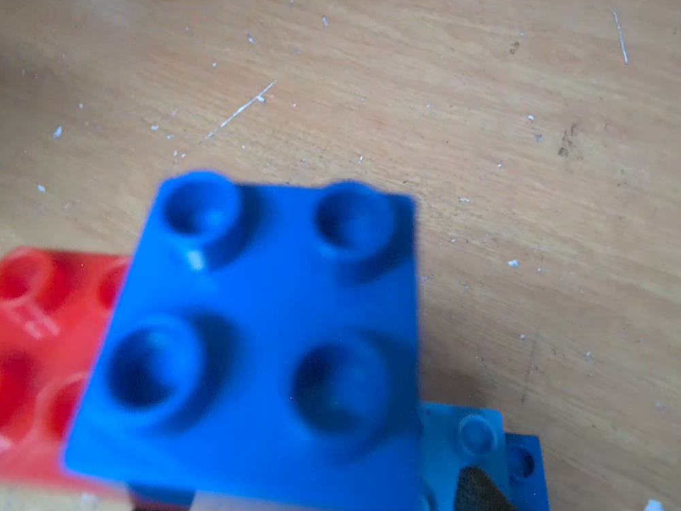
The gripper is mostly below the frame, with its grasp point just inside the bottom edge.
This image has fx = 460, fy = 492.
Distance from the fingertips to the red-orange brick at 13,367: 6.2 cm.
